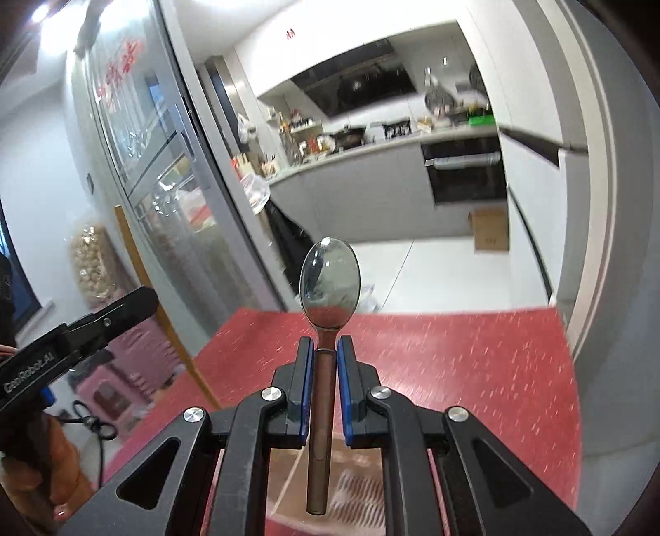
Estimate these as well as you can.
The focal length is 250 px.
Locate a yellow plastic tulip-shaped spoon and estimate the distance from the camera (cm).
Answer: The camera can't see the yellow plastic tulip-shaped spoon from here.
Which would the camera see as farther away: the surface at (201, 370) or the metal spoon?
Answer: That would be the surface at (201, 370).
